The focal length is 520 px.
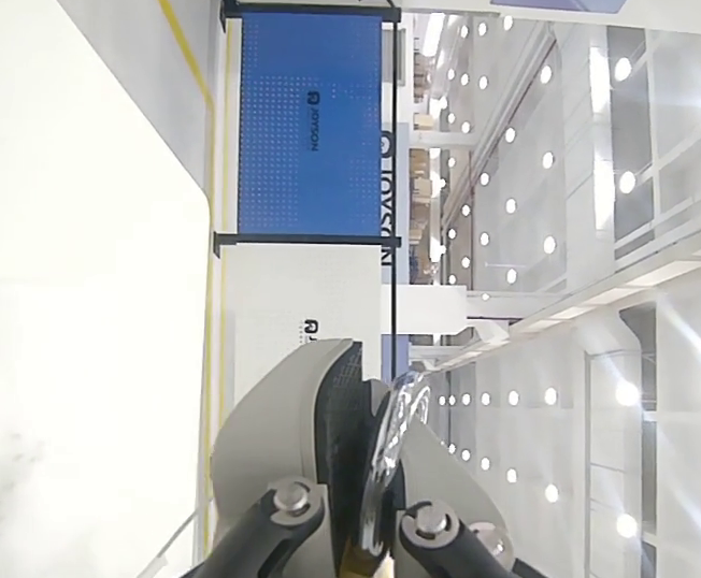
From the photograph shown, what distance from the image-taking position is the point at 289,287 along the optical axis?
3.330m

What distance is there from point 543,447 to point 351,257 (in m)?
4.805

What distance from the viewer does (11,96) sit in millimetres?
328

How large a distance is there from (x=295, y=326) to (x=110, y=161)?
9.348ft

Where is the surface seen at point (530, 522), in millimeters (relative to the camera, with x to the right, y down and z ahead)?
(2606, 3321, 6806)

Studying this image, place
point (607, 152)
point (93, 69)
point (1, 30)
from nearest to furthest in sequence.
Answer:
1. point (1, 30)
2. point (93, 69)
3. point (607, 152)

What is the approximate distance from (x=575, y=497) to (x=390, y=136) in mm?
5111

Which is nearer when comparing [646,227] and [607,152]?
[646,227]

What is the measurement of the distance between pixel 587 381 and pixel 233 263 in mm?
4642

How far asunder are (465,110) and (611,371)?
4044 millimetres

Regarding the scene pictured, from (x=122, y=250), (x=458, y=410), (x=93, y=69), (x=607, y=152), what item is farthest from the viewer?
(x=458, y=410)

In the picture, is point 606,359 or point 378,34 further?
point 606,359

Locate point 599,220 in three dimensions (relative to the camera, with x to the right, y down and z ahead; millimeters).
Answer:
(2687, -741, 5635)

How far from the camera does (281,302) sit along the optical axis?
3312 millimetres

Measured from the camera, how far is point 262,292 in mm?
3326

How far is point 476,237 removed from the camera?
25.638ft

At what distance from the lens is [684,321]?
4854 mm

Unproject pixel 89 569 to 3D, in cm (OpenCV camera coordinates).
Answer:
(-21.8, 22.8, 39.0)

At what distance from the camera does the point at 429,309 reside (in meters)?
6.610

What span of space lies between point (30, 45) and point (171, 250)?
27.7 centimetres

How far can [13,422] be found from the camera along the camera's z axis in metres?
0.310

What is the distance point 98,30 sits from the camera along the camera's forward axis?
75.01 inches
